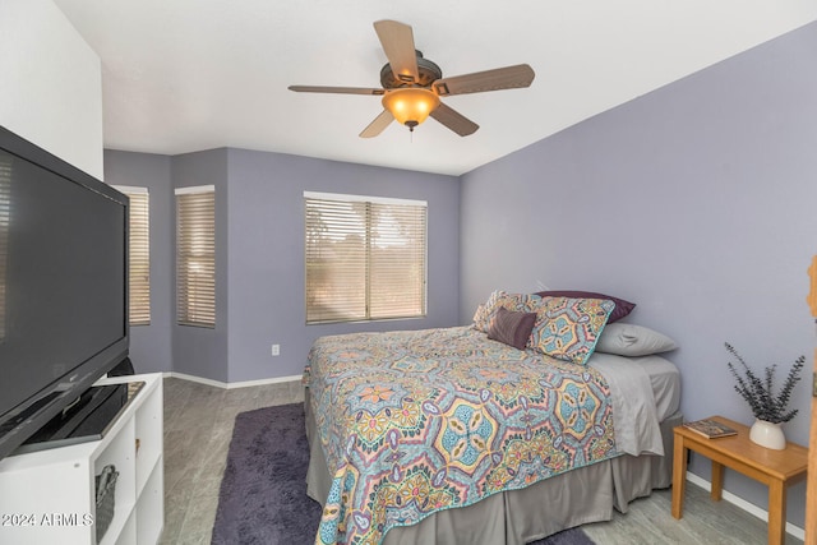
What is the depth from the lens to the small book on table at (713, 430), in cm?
176.3
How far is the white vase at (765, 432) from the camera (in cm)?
162.5
